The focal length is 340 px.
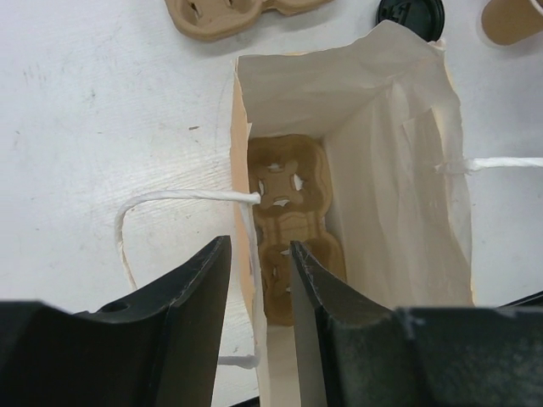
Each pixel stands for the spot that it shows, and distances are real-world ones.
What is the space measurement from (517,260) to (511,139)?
171mm

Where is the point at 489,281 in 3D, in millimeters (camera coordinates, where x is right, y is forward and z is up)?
(306, 458, -104)

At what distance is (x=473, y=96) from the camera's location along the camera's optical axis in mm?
457

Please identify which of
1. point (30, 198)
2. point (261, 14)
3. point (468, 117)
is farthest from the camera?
point (468, 117)

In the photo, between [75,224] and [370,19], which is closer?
[75,224]

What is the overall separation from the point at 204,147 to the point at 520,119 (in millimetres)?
440

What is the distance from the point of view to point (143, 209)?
40.3cm

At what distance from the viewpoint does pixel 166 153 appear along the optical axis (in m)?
0.407

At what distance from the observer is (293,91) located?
0.828ft

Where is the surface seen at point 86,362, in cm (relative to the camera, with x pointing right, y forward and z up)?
(-2.3, 4.2, -2.0)

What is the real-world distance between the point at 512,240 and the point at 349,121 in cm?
33.0

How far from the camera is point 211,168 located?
0.413 m

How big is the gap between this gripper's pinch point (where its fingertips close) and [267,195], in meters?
0.261

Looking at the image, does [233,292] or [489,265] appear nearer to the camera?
[233,292]

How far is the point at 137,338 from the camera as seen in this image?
51 millimetres

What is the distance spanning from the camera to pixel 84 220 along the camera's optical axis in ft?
1.294

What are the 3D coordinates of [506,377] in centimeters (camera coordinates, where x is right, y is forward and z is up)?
(2.1, 2.9, -1.5)

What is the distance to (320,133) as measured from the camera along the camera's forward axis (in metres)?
0.375

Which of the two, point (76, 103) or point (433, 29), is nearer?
point (76, 103)

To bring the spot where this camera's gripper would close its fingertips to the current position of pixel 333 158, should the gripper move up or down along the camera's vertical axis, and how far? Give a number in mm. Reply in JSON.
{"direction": "up", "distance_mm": 73}

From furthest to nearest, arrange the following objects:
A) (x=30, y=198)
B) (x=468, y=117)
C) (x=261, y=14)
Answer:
(x=468, y=117)
(x=261, y=14)
(x=30, y=198)

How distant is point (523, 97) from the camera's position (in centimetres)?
46.6

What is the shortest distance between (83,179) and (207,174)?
146 mm

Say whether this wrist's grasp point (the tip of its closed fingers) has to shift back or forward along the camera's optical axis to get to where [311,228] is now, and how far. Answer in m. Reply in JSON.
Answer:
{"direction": "forward", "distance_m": 0.254}

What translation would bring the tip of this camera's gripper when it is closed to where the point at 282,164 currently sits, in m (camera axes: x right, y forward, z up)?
(0.021, 0.258, 0.070)

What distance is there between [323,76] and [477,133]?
336 mm

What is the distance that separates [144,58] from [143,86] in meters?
0.034
